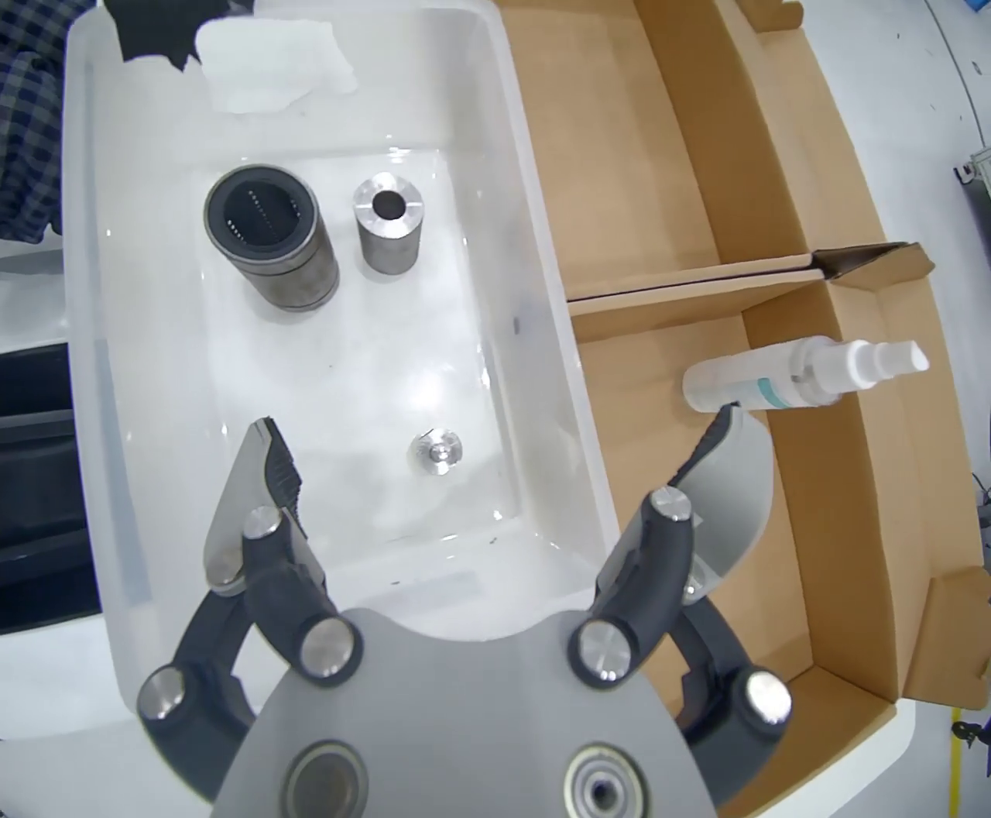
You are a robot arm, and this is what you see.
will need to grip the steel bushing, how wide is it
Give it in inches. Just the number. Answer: 1.4
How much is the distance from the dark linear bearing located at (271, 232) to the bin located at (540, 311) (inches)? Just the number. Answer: 6.2
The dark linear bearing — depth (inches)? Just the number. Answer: 8.1
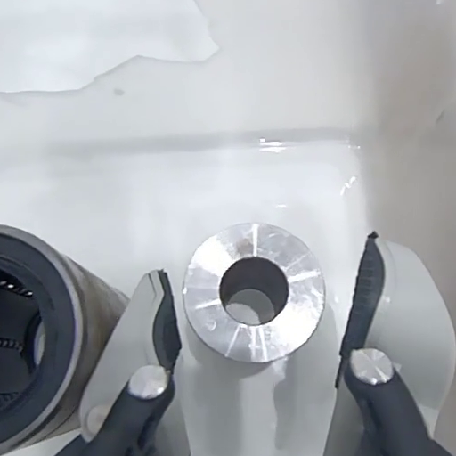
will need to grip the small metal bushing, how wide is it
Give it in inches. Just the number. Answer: 1.5
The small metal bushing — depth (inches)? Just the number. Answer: 4.4
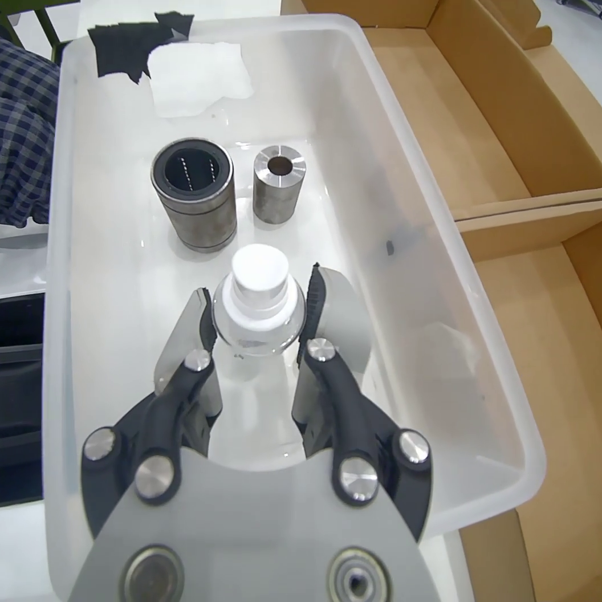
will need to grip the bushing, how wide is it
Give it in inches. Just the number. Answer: 1.4
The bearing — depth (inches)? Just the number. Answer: 6.4
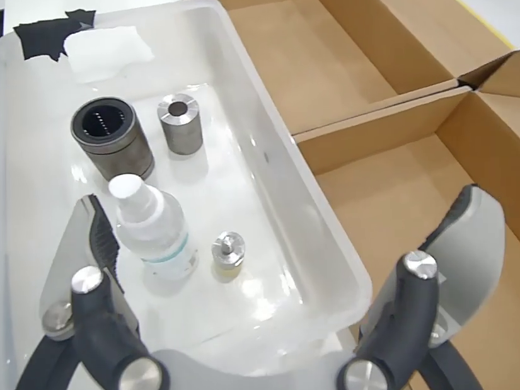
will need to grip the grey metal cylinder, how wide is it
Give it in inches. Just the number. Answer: 1.4
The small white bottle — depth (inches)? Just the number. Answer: 6.5
